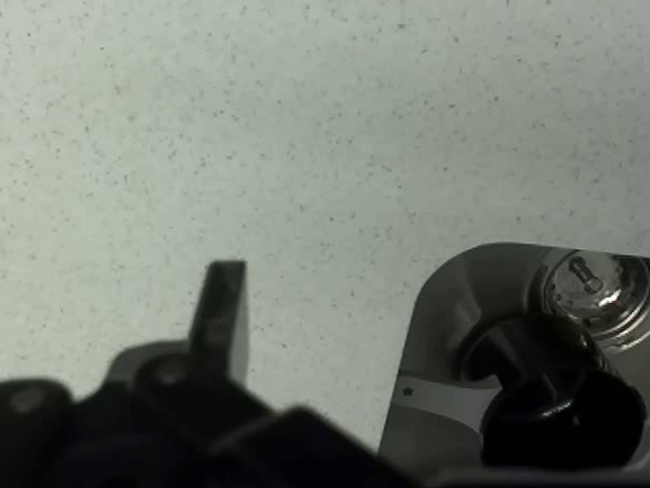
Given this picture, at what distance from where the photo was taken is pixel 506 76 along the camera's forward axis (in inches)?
15.32

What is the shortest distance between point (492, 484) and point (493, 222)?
33.6 cm

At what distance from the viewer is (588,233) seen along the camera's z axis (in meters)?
0.43

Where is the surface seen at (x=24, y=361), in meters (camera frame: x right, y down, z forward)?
(-0.160, 0.062, 0.442)

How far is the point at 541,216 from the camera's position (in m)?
0.43

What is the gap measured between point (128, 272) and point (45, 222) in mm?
48

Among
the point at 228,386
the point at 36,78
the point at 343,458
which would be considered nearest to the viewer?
the point at 343,458

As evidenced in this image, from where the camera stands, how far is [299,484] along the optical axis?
89mm

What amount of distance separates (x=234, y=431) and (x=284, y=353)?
357mm

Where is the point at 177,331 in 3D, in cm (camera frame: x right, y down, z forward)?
(-7.9, 4.6, 44.1)

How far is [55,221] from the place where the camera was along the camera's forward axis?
1.331 feet

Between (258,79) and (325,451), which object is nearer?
(325,451)

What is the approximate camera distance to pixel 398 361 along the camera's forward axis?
46.1cm

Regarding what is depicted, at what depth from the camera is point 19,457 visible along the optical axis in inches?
3.87

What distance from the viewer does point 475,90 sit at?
1.284 ft

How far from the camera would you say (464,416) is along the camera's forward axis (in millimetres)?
585

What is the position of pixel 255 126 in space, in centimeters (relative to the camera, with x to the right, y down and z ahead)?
(-3.3, -5.6, 39.1)

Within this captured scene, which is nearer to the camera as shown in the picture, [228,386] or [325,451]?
[325,451]

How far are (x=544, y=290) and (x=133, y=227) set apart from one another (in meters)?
0.35

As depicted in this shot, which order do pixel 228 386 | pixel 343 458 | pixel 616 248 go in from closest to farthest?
1. pixel 343 458
2. pixel 228 386
3. pixel 616 248

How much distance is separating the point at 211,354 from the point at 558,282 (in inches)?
21.96

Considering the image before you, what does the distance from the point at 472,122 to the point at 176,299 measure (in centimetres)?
17.6

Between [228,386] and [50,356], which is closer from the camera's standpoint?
[228,386]
